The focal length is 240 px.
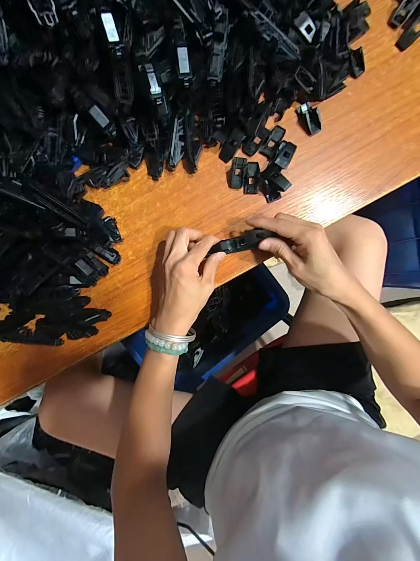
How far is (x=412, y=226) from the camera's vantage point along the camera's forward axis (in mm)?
655

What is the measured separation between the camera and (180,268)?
26.9 centimetres

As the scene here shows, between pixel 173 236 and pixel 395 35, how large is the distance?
39.1 cm

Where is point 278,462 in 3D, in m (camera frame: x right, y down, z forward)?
(0.064, 0.171, 0.228)

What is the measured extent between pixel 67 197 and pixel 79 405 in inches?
12.23

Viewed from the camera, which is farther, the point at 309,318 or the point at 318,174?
the point at 309,318

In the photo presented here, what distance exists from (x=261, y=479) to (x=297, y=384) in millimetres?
274

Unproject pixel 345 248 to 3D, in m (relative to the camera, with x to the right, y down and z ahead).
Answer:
(0.209, -0.049, 0.375)

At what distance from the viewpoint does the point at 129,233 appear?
1.095ft

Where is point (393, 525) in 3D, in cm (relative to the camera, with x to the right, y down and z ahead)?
(11.5, 15.4, 15.2)

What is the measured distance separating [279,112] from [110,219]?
0.875 ft

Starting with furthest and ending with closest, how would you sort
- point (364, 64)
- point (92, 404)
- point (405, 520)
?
point (92, 404) > point (364, 64) > point (405, 520)

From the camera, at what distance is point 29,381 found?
1.109 feet

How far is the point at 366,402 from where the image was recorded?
0.416m

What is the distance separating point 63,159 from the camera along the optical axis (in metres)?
0.290

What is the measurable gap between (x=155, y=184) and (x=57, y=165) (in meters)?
0.115

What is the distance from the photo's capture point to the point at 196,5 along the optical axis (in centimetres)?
24.9

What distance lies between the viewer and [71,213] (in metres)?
0.294

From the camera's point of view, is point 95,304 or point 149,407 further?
point 95,304

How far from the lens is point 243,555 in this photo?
0.565 ft

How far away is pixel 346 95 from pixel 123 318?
42.0 cm

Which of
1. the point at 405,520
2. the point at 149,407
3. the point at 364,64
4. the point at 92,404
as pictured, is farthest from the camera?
the point at 92,404

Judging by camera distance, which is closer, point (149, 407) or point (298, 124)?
point (149, 407)
